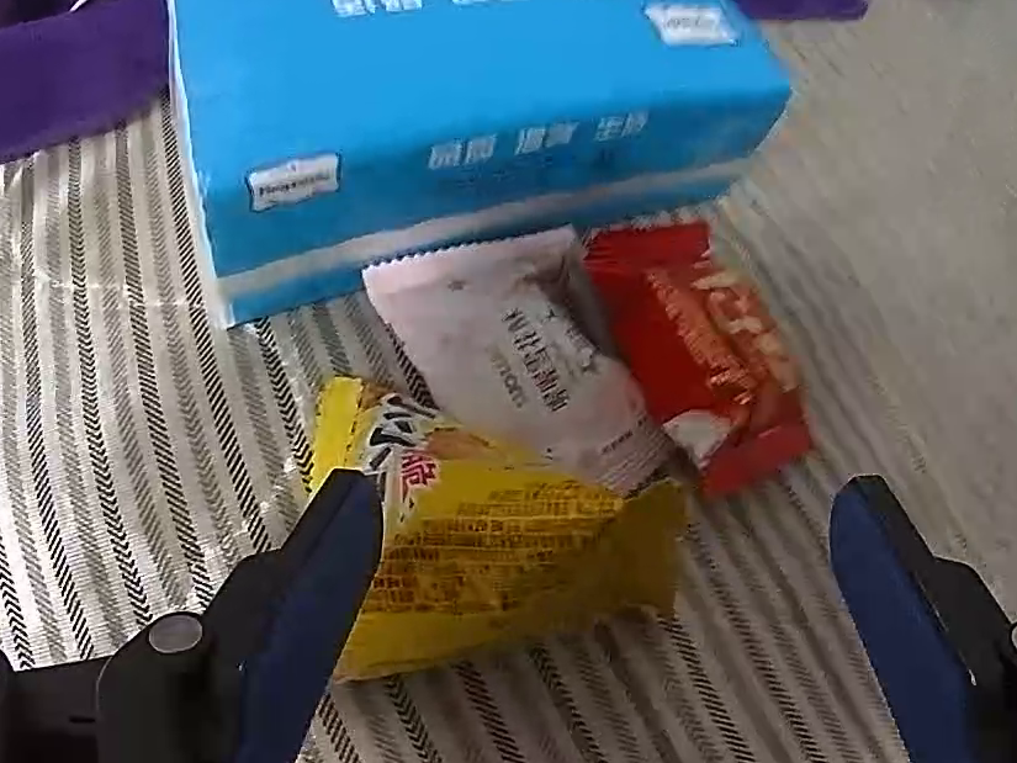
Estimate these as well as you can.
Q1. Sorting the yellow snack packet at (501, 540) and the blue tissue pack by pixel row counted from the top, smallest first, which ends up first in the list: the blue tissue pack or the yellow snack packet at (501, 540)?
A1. The blue tissue pack

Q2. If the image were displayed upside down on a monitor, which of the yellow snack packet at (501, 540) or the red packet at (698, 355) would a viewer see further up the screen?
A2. The yellow snack packet

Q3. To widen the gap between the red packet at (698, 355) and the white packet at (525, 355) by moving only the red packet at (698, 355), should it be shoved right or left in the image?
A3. Right

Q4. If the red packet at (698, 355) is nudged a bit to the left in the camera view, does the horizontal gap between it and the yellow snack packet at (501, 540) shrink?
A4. Yes

